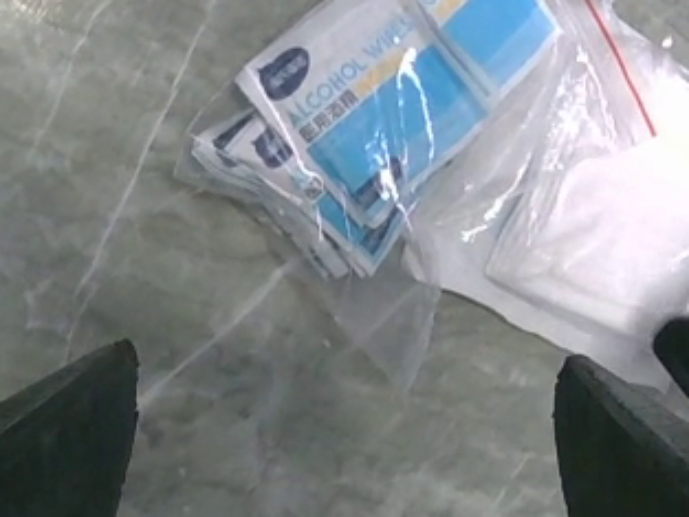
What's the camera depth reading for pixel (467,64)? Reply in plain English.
Maybe 22.8 cm.
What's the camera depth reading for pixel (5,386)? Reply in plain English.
Maybe 20.3 cm.
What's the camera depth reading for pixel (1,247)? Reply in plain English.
Maybe 19.7 cm.
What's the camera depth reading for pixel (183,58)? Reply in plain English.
Maybe 20.7 cm.
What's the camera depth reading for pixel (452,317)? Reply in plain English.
Maybe 25.1 cm.
